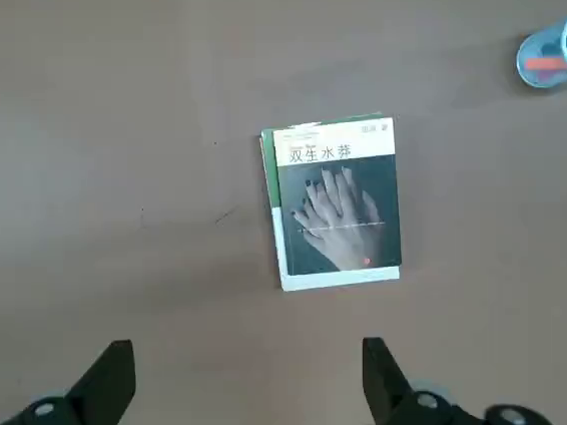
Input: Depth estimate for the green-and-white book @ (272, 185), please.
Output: 56.5 cm
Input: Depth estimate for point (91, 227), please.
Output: 60.8 cm
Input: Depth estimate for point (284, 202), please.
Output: 55.8 cm
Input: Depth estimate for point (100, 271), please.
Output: 61.7 cm
